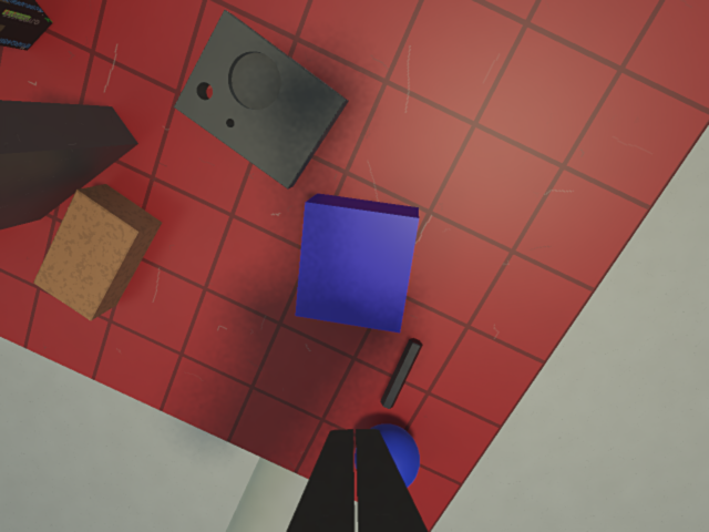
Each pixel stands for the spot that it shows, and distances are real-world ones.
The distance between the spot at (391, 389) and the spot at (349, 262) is 9.3 cm.
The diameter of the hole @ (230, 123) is 0.5 cm.
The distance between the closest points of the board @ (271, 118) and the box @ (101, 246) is 6.5 cm.
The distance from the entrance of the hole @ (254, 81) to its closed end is 0.5 cm.
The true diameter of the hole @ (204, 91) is 0.9 cm.
